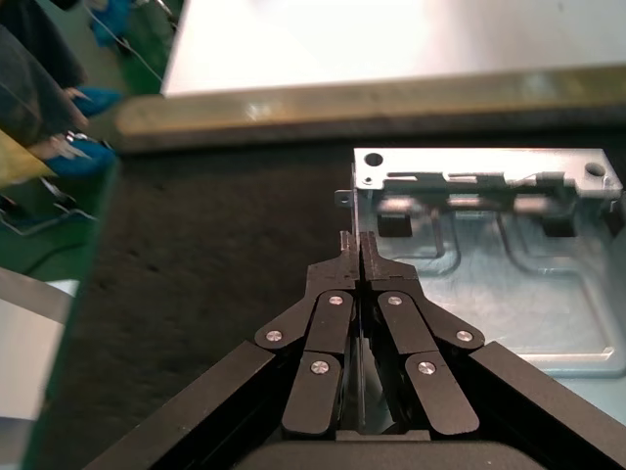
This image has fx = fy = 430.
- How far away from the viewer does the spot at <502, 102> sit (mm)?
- 332 mm
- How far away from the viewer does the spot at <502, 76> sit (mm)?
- 348 mm
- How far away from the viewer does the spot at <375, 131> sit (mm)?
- 333 mm
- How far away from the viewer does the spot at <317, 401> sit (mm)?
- 79 mm
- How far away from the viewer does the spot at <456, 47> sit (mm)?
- 409 mm
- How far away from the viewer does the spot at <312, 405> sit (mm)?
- 78 mm
